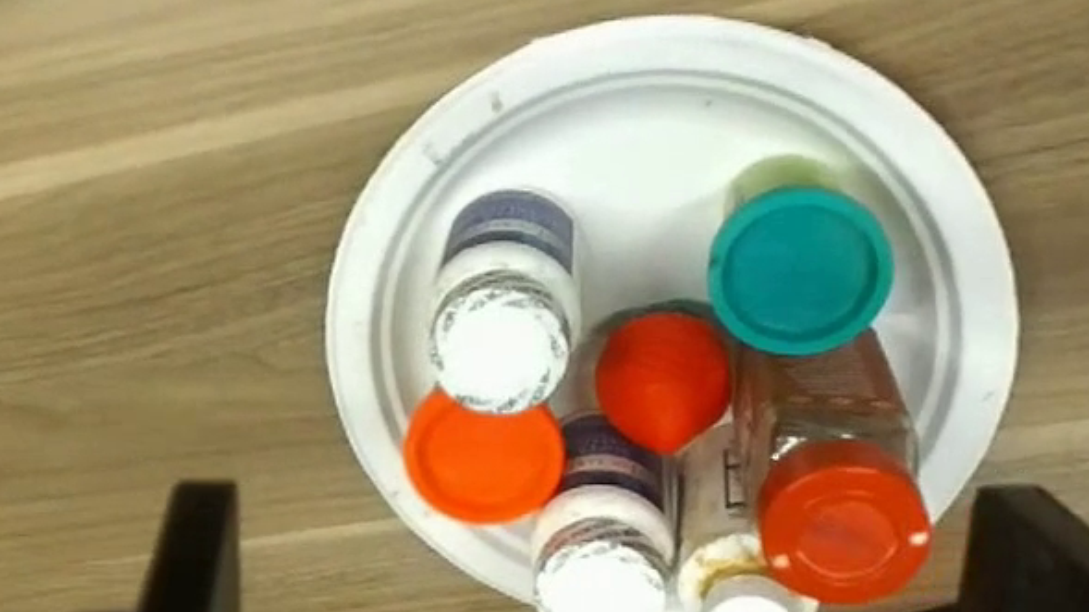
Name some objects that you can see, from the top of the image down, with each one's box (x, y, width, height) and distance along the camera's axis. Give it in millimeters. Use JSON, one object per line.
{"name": "white plate", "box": [325, 17, 694, 586], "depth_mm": 430}
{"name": "teal-lidded container", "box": [706, 155, 187, 202], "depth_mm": 391}
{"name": "white-capped small bottle", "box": [429, 190, 153, 224], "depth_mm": 378}
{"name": "orange plastic cap", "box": [595, 312, 135, 143], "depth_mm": 431}
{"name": "red-capped clear bottle", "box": [732, 331, 200, 274], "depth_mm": 366}
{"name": "orange plastic cap", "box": [403, 390, 163, 135], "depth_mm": 431}
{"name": "orange plastic cap", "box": [758, 440, 174, 163], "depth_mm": 357}

